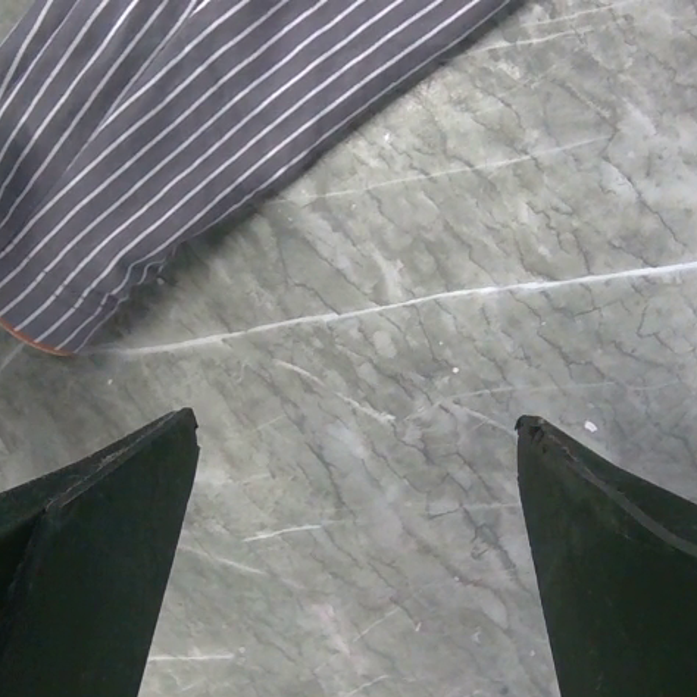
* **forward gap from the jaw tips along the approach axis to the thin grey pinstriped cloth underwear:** 9.9 centimeters
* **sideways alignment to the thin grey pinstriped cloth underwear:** left by 5.7 centimeters
